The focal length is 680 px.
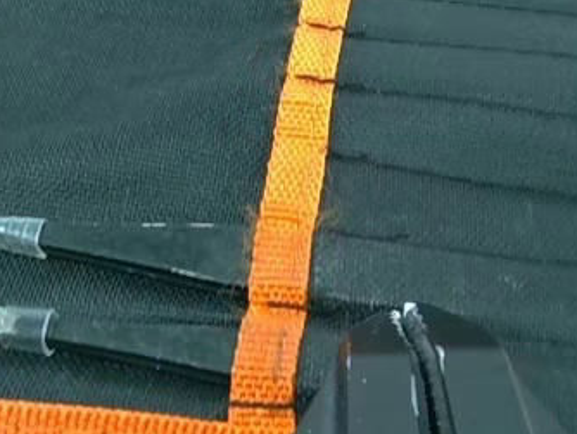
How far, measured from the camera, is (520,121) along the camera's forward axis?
13.0 centimetres

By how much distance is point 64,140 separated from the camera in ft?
0.423

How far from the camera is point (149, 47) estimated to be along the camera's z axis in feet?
0.488

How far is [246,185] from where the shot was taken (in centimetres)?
12.2

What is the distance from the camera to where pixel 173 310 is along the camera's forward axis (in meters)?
0.109

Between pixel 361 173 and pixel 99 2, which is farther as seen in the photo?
pixel 99 2

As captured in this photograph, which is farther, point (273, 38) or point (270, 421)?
point (273, 38)

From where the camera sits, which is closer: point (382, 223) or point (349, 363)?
point (349, 363)

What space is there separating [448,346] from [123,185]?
0.070 m

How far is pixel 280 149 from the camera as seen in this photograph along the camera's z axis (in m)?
0.126

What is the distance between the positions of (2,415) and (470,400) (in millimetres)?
69

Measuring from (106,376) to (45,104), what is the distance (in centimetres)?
6.1

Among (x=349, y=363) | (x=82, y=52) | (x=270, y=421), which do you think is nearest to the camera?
(x=349, y=363)

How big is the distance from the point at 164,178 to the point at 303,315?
0.037 m

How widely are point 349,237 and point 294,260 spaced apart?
0.011 m

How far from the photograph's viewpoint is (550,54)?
5.59 inches

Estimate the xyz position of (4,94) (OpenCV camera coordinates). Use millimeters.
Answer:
(-56, -24, 140)

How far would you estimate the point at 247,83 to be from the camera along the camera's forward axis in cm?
13.8

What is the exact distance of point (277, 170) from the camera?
123 mm

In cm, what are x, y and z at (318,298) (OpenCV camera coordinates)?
(0.5, 1.3, 10.8)

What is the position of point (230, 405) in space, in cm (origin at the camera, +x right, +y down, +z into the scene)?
(-0.8, 2.8, 9.8)

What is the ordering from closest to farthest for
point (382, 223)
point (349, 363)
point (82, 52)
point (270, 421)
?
point (349, 363) → point (270, 421) → point (382, 223) → point (82, 52)
